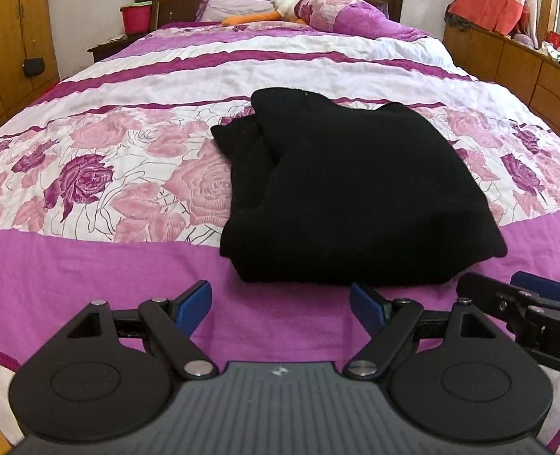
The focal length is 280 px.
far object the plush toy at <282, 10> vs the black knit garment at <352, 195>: the plush toy
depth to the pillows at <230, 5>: 1434 mm
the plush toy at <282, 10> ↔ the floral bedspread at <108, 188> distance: 1587 mm
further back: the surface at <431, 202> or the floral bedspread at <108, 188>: the floral bedspread at <108, 188>
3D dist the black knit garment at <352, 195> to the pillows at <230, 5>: 2010 mm
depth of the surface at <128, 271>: 178 mm
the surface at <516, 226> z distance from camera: 219 mm
